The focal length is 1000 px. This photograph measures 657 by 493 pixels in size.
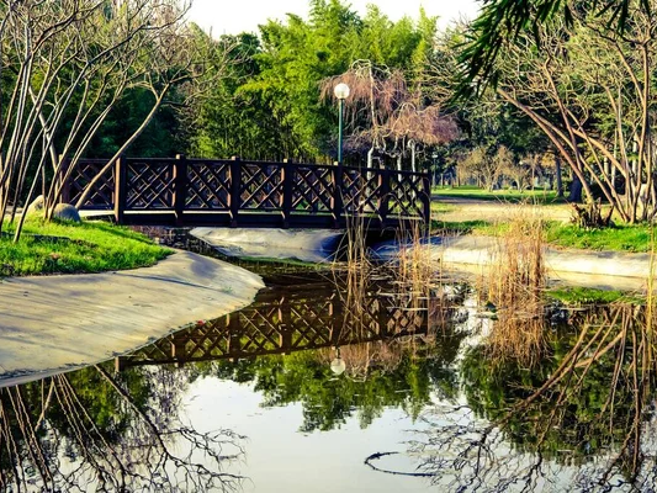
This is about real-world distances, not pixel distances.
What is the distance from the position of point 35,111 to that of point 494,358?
6906 mm

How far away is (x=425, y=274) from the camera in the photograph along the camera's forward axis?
52.3 ft

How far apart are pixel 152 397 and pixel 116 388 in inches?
13.0

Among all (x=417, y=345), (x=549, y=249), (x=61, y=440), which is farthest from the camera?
(x=549, y=249)

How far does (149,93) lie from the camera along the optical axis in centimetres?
3410

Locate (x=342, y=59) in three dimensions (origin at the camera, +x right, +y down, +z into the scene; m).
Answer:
(0.46, -6.30, 33.78)

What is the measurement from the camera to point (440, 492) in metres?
5.85

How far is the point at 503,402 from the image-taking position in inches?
321

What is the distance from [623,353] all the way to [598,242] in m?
8.68

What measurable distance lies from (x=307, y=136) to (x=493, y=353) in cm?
2368

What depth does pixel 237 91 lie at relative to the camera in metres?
35.4

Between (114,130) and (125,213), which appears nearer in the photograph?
(125,213)

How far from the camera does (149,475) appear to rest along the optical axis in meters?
6.05

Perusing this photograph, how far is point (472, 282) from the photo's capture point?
53.8ft

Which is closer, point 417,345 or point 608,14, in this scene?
point 417,345

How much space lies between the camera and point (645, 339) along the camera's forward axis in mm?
11023

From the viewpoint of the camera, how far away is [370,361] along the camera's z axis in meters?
9.86

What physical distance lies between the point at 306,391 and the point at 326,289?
23.0ft

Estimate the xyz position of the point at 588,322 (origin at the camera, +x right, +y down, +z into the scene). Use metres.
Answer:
(3.21, 0.94, 12.32)

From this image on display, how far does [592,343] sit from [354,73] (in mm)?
21511

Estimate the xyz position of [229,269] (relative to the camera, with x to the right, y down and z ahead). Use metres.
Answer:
(-1.57, 0.36, 15.97)

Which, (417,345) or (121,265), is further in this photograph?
(121,265)

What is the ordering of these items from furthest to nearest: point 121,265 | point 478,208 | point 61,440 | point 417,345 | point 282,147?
point 282,147 > point 478,208 > point 121,265 > point 417,345 > point 61,440
